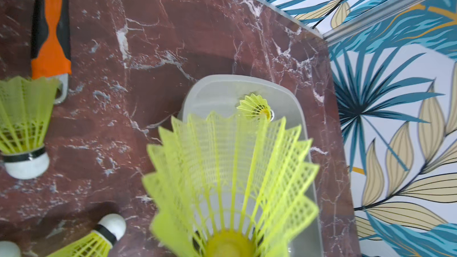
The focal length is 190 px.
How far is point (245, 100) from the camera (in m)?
0.34
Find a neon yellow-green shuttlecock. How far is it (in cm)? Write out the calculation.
Position in the image: (254, 106)
Edge pixels: (240, 103), (270, 108)
Apparent size = √((270 - 240)² + (108 - 103)²) = 30 px
Physical size ≈ 5.4 cm
Depth = focal length · physical size / apparent size = 190 · 5.4 / 30 = 34.2 cm
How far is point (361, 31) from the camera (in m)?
0.64
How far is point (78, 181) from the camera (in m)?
0.19
